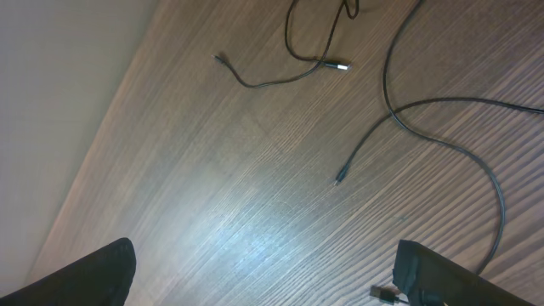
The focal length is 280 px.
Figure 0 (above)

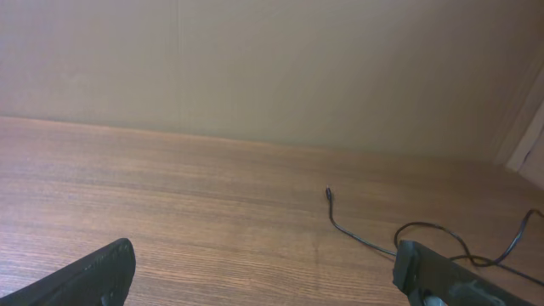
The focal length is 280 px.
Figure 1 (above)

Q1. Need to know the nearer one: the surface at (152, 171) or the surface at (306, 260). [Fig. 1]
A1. the surface at (306, 260)

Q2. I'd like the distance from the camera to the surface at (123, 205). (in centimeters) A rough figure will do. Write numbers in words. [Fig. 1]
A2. thirty-nine centimetres

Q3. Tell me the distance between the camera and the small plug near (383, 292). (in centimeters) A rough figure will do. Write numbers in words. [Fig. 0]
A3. thirty-five centimetres

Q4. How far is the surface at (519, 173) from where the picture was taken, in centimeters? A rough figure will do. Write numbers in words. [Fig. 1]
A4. sixty-one centimetres

